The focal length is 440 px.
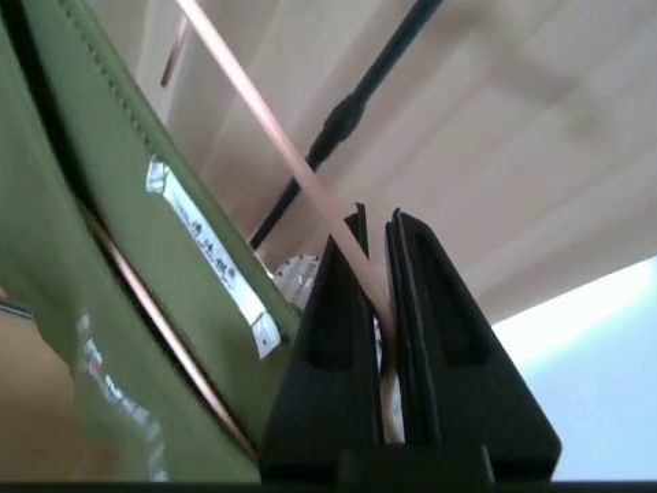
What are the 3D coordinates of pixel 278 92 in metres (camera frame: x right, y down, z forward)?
(-0.085, -0.265, 0.762)

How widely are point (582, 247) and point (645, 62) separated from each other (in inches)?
15.97

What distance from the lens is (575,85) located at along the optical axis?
666mm

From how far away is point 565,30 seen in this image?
0.599m

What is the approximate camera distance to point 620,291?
35.50 inches

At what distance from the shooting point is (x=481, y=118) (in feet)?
2.447

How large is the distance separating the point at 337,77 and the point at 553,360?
80.6 centimetres

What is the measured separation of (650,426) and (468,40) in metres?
0.788

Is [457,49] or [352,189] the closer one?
[457,49]

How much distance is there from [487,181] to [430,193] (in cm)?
12.0

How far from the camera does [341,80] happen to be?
715 millimetres

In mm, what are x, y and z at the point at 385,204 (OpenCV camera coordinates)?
(127, -92, 973)

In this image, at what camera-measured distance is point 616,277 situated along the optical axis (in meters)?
0.917

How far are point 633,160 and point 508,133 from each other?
215 millimetres

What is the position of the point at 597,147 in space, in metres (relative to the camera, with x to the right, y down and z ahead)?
(0.468, -0.173, 0.742)

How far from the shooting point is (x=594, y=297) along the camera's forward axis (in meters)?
0.951

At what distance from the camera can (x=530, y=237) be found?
3.111 feet

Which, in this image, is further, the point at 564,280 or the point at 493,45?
the point at 564,280

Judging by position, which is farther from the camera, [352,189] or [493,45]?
[352,189]

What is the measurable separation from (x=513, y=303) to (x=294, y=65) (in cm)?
82.2

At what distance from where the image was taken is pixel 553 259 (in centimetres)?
97.1
